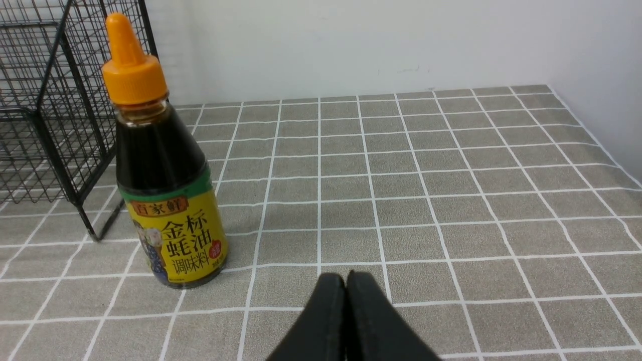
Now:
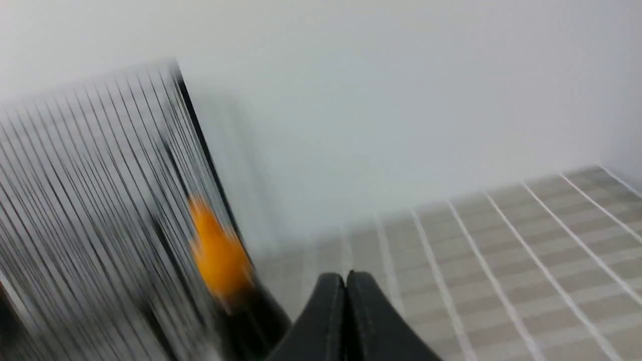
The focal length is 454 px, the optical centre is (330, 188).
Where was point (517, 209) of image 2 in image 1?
[461, 115]
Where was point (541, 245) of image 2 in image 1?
[476, 153]
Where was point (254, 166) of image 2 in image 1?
[191, 19]
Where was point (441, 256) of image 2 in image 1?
[377, 149]
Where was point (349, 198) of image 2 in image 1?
[293, 77]
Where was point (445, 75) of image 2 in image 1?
out of view
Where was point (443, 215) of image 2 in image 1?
[387, 110]
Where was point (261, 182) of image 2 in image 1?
[198, 39]
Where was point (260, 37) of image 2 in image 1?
out of view
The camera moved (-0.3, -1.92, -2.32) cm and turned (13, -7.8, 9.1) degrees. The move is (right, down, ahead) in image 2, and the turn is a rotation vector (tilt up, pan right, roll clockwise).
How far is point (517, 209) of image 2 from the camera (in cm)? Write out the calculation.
Same point in image 1: (461, 115)
Lens distortion: small
With the camera's turn undone = (461, 115) rotated by (-13, 7.8, -9.1) degrees = (523, 192)
Parallax in y = 192 - 209 = -17 px
Pixels from centre = 192 - 188 = 4 px
Depth = (focal length × move down - pixels from centre × move ahead) / parallax = (454 × (-1.92) - 4 × (-2.32)) / (-17) = (-871.68 - (-9.28)) / (-17) = -862.4 / (-17) = 50.7 cm
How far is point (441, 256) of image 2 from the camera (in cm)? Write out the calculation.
Same point in image 1: (377, 149)
Lens distortion: small
With the camera's turn undone = (377, 149) rotated by (-13, 7.8, -9.1) degrees = (442, 240)
Parallax in y = 240 - 256 = -16 px
Pixels from centre = 240 - 188 = 52 px
Depth = (focal length × move down - pixels from centre × move ahead) / parallax = (454 × (-1.92) - 52 × (-2.32)) / (-16) = (-871.68 - (-120.64)) / (-16) = -751.04 / (-16) = 46.9 cm
